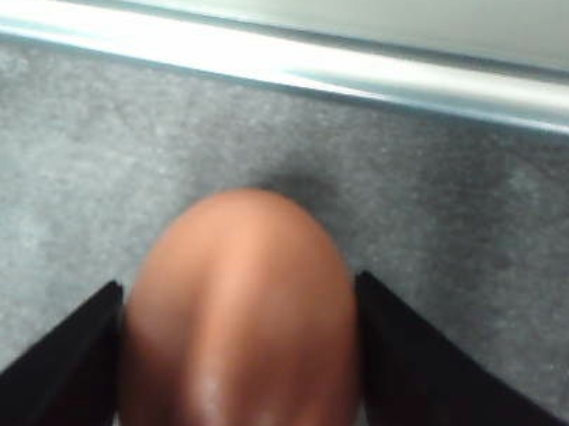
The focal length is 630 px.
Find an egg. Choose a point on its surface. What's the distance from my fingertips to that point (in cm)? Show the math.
Where the fingertips would meet: pixel (240, 297), depth ~ 12.3 cm
Egg: pixel (239, 362), depth ~ 8.8 cm
Ahead = object depth - fingertip depth = 8.8 - 12.3 = -3.5 cm
Right of the fingertips ~ 0.0 cm
Down from the fingertips ~ 0.1 cm
Distance = sqrt(ahead**2 + right**2 + down**2) = sqrt((-3.5)**2 + 0.0**2 + 0.1**2) = 3.5 cm
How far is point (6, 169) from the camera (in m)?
0.153
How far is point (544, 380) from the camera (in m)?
0.126
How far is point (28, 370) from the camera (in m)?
0.087
